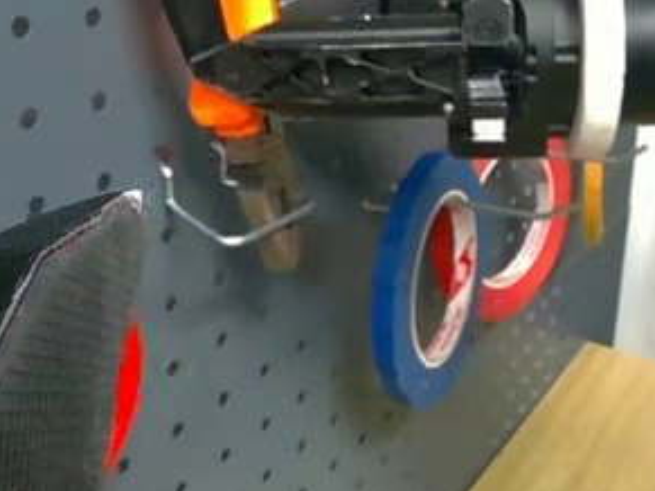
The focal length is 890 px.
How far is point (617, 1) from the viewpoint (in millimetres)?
237

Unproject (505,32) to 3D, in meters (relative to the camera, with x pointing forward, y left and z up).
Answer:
(0.235, -0.048, 0.058)

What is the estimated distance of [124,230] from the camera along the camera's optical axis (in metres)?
0.100

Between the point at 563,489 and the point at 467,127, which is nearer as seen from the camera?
the point at 467,127

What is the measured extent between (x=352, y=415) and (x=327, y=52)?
237 millimetres

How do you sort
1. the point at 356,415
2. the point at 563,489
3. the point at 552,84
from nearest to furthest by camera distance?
the point at 552,84 < the point at 356,415 < the point at 563,489

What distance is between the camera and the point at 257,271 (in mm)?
330

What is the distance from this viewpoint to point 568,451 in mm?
572

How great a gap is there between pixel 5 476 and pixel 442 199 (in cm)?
32.4

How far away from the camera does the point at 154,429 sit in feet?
1.008

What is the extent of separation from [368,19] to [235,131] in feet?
0.168

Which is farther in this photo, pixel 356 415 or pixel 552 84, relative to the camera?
pixel 356 415

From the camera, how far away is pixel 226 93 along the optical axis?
0.824 ft

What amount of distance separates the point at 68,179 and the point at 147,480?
4.60 inches

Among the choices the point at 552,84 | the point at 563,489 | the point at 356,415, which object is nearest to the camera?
the point at 552,84

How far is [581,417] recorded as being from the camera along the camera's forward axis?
0.607 meters

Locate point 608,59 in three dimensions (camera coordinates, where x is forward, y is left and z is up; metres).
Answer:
(0.240, -0.078, 0.051)

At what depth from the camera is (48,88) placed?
235 millimetres

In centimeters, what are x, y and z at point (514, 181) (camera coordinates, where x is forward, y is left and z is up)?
(52.0, -11.0, 3.8)

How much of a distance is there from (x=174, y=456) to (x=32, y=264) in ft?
0.835

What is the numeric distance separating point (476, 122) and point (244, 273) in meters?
0.113

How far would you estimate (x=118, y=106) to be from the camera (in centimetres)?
25.7
